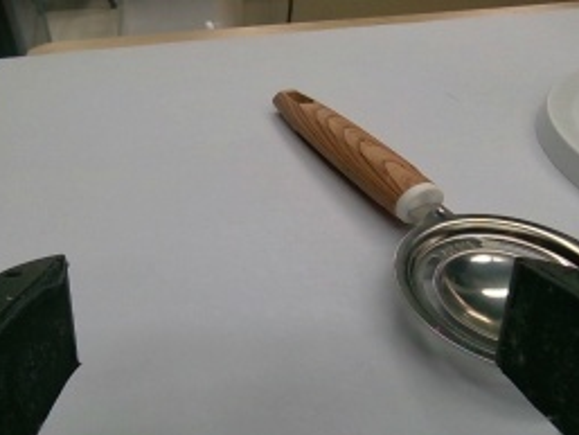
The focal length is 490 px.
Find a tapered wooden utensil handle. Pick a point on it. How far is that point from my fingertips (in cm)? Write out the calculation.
Where the fingertips would meet: pixel (279, 279), depth: about 11.2 cm
Tapered wooden utensil handle: pixel (381, 172), depth: about 19.6 cm
Ahead = object depth - fingertip depth = 19.6 - 11.2 = 8.4 cm
Right of the fingertips: about 4.9 cm
Down from the fingertips: about -4.2 cm
Distance = sqrt(ahead^2 + right^2 + down^2) = sqrt(8.4^2 + 4.9^2 + (-4.2)^2) = 10.6 cm
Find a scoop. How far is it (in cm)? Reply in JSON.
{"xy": [460, 251], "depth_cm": 16.7}
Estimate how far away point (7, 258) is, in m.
0.19
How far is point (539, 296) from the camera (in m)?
0.09
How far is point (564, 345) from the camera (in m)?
0.09
